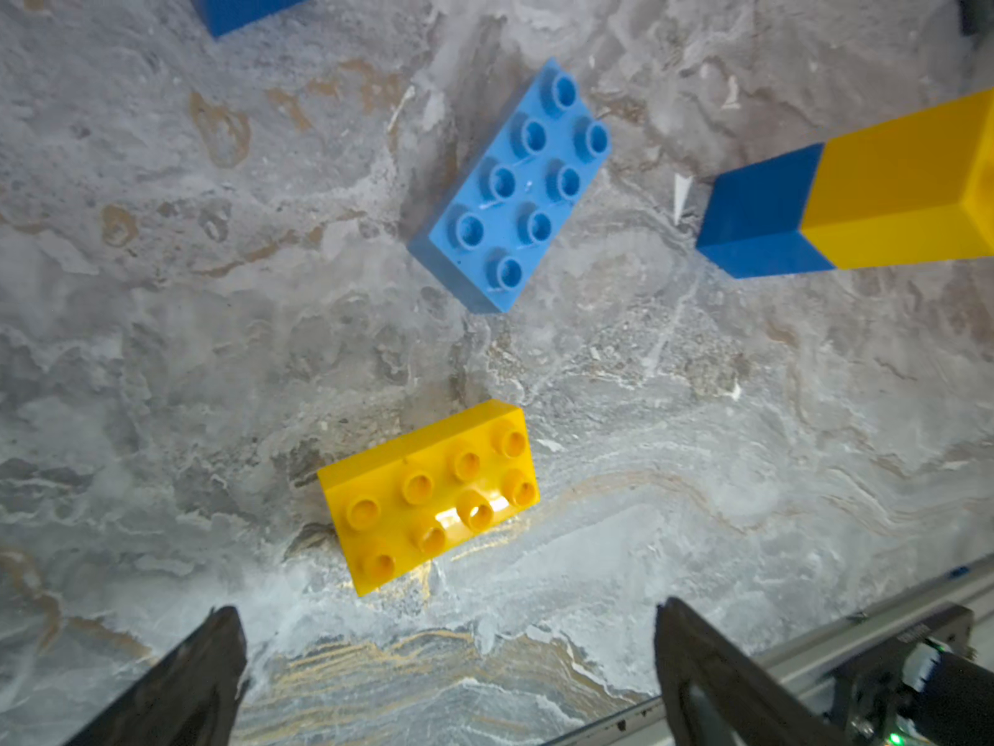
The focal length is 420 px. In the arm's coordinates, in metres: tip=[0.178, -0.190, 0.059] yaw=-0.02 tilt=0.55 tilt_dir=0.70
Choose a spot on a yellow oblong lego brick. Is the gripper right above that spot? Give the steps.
Yellow oblong lego brick: pixel (412, 495)
Where the gripper would land: (413, 563)
Offset right in the image: about 0.001 m
Offset up in the image: about 0.018 m
Image right, in the arm's axes = (cos(yaw), sin(yaw)) = (cos(-0.02), sin(-0.02)) = (1.000, -0.020)
Image up, in the arm's axes = (-sin(yaw), cos(yaw)) = (0.020, 1.000)
Move = offset right * image right + offset up * image up = 0.001 * (1.000, -0.020) + 0.018 * (0.020, 1.000) = (0.001, 0.018) m
Goal = tip + move = (0.178, -0.190) + (0.001, 0.018) = (0.179, -0.172) m
Length of the move = sqrt(0.001^2 + 0.018^2) = 0.018 m
Lined up (within 0.02 m)? 0.018 < 0.02, so yes
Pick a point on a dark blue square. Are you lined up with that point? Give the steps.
Dark blue square: pixel (752, 239)
Where the gripper would land: (413, 563)
Offset right in the image: about 0.136 m
Offset up in the image: about 0.093 m
Image right, in the arm's axes = (cos(yaw), sin(yaw)) = (cos(-0.02), sin(-0.02)) = (1.000, -0.020)
Image up, in the arm's axes = (-sin(yaw), cos(yaw)) = (0.020, 1.000)
Move = offset right * image right + offset up * image up = 0.136 * (1.000, -0.020) + 0.093 * (0.020, 1.000) = (0.138, 0.090) m
Goal = tip + move = (0.178, -0.190) + (0.138, 0.090) = (0.316, -0.100) m
Length of the move = sqrt(0.138^2 + 0.090^2) = 0.165 m
Lined up (within 0.02 m)? 0.165 >= 0.02, so no
